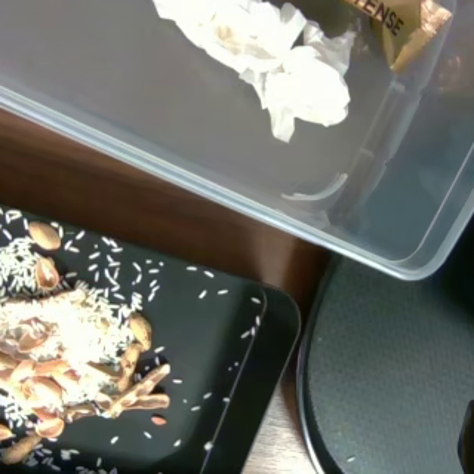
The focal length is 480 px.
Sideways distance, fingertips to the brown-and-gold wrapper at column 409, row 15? Right by 4.1 inches
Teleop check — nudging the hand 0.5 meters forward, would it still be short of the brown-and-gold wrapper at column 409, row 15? No
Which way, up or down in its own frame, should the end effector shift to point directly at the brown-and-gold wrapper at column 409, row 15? Up
